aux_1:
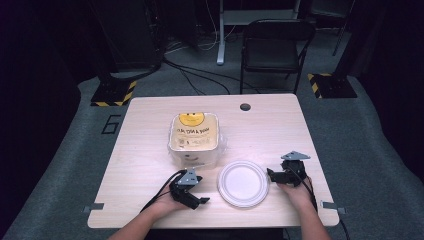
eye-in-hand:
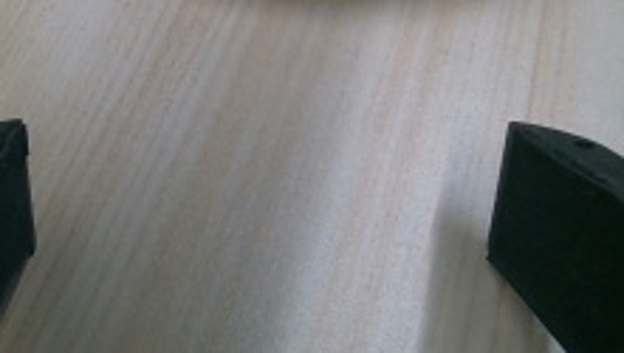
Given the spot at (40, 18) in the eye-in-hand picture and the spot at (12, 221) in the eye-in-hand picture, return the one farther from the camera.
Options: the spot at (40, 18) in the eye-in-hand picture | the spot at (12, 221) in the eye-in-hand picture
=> the spot at (40, 18) in the eye-in-hand picture
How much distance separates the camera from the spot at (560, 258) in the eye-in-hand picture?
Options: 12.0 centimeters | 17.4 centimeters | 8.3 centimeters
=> 8.3 centimeters
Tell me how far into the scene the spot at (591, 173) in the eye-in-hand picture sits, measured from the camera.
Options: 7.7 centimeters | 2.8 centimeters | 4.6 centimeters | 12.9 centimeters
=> 7.7 centimeters
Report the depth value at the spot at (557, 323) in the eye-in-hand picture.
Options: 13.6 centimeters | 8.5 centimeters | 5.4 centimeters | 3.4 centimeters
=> 8.5 centimeters
